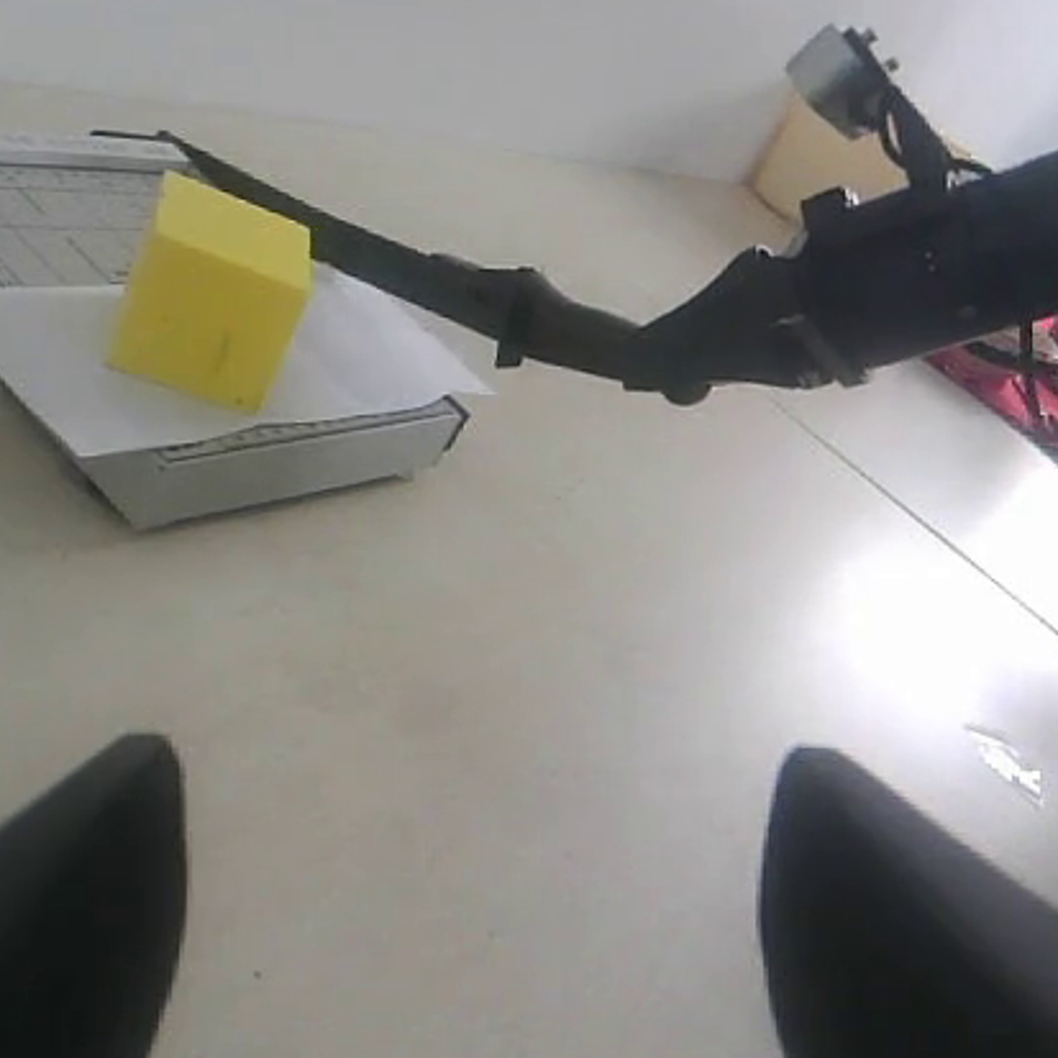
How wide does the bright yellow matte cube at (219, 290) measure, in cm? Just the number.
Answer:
6.1
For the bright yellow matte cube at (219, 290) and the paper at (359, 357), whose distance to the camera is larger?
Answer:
paper
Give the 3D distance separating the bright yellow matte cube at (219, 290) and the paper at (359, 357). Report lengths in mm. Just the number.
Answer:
118
